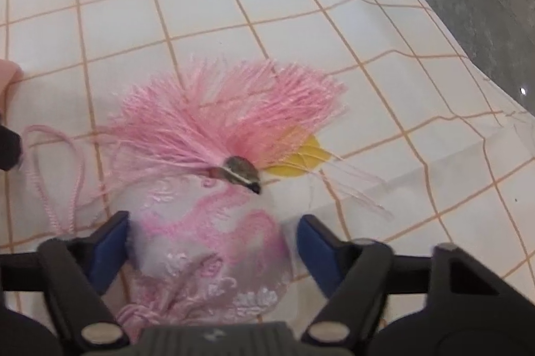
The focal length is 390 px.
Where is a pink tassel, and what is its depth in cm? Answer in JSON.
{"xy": [255, 112], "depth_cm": 19.0}
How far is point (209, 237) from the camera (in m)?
0.120
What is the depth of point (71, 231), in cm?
15.7
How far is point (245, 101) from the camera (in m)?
0.193
